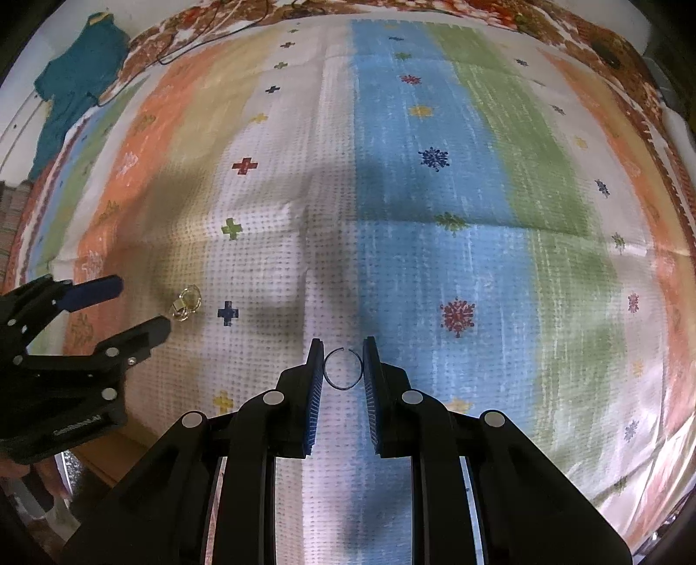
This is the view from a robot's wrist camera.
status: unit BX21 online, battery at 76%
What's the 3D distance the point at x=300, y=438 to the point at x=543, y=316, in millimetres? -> 159
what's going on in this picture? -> a black gripper is holding a thin metal ring over a colorful striped cloth, with another black gripper at the left near a small shiny metal item.
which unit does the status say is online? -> unit BX21
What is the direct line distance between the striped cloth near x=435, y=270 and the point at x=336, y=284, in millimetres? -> 57
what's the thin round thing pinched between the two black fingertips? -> it's a thin metal ring.
